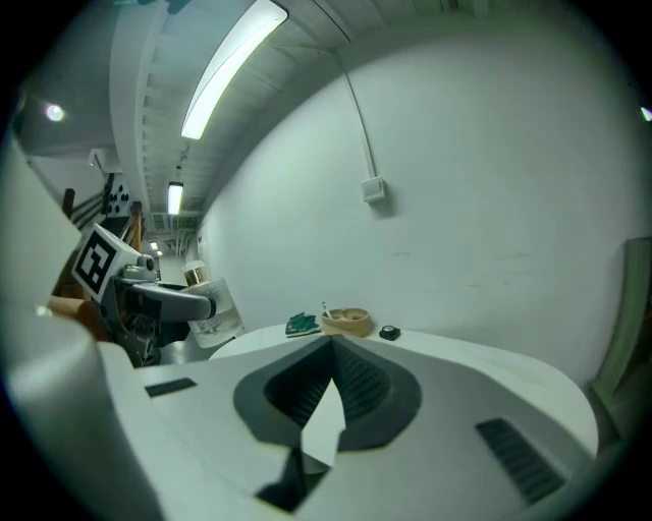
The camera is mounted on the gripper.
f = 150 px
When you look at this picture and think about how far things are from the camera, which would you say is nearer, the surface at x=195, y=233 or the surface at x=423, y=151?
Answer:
The surface at x=423, y=151.
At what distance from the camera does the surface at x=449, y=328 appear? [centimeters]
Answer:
46.1 cm.
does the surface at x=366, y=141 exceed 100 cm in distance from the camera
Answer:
No.
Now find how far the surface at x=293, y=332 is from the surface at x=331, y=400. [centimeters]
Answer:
37.5 cm.
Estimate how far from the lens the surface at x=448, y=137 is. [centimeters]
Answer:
39.8 cm.
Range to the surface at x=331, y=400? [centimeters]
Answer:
31.0 cm.
